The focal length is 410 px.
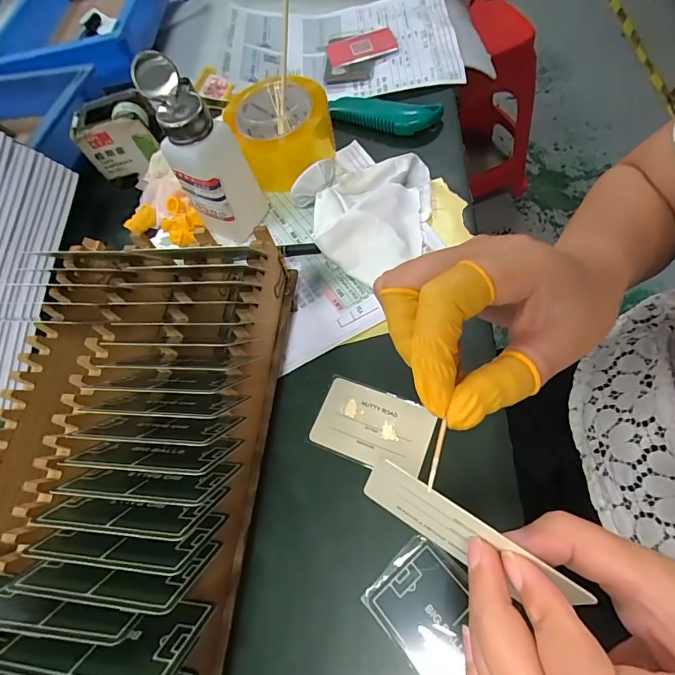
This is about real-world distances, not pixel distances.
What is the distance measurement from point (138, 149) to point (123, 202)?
0.206 ft

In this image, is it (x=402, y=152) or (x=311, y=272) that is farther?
(x=402, y=152)

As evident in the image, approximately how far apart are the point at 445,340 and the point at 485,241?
2.08 inches

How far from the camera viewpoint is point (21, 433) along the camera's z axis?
0.283 metres

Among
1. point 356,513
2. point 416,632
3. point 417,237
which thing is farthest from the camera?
point 417,237

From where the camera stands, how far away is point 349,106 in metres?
0.459

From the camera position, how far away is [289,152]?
1.306ft

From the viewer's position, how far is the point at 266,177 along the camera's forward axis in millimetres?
421

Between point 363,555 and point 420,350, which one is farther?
point 363,555

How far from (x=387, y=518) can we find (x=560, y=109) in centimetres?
168.1

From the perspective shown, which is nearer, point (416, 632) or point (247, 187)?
point (416, 632)

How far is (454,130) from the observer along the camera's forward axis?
0.436 meters

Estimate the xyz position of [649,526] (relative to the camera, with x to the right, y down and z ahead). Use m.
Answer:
(0.240, 0.145, 0.313)

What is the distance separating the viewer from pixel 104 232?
0.448m

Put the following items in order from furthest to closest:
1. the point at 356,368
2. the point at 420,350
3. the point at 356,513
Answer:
the point at 356,368 → the point at 356,513 → the point at 420,350

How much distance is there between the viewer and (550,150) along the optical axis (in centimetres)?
136.3

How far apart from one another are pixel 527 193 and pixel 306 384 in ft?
4.112

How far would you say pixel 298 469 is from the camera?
0.297 m

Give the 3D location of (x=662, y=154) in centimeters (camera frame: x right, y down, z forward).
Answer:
(24.0, -13.5, 30.1)

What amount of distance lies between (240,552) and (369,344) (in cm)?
17.7

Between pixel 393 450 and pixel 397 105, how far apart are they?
1.203 feet

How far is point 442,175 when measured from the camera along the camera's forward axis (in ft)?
1.338

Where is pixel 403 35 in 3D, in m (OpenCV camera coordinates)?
(0.084, -0.383, 0.517)
